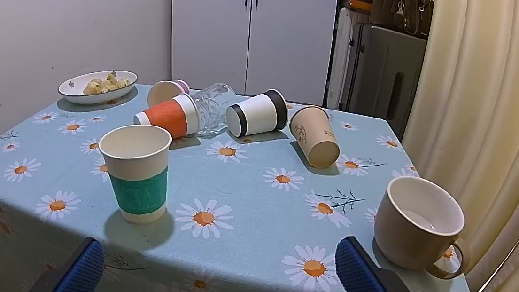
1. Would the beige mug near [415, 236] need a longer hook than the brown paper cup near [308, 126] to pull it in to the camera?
no
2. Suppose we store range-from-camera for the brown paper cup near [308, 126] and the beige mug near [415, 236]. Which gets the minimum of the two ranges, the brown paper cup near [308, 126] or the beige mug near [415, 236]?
the beige mug
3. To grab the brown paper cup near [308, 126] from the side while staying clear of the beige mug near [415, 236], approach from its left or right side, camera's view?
left
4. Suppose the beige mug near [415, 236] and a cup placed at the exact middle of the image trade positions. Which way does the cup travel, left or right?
right
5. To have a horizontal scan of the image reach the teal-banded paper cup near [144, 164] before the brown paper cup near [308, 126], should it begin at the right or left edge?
left
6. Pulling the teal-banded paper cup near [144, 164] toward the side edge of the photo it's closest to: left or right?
left
